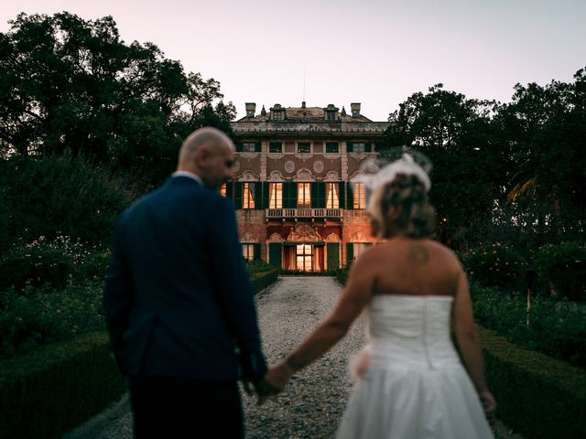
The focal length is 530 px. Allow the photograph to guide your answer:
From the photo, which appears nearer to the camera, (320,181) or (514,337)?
(514,337)

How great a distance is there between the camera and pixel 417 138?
24422mm

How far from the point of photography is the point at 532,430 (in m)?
3.61

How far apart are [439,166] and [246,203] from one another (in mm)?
11122

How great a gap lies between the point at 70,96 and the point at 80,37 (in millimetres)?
2631

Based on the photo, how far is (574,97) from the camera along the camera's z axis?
15.8 m

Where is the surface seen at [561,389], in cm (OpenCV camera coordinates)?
(160, 101, 317)

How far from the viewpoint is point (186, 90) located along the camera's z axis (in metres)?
26.3

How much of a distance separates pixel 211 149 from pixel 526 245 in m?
16.7

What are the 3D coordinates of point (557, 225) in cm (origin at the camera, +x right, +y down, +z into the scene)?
(820, 18, 1659)

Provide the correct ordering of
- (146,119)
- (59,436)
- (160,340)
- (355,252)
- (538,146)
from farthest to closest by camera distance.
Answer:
1. (355,252)
2. (146,119)
3. (538,146)
4. (59,436)
5. (160,340)

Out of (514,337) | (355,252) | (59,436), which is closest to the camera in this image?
(59,436)

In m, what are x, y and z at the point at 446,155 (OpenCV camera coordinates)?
(6.61, -2.74, 23.06)

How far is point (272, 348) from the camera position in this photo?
24.5 feet

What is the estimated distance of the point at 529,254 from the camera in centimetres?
1639

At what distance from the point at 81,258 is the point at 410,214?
14.1m

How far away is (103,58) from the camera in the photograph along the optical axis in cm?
2417

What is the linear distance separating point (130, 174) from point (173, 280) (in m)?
23.0

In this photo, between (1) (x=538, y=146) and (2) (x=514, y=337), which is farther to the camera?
(1) (x=538, y=146)

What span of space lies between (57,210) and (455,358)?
16512mm

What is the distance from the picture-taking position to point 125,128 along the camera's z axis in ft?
75.4

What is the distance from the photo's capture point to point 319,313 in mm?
11336

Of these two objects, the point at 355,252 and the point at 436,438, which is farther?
the point at 355,252
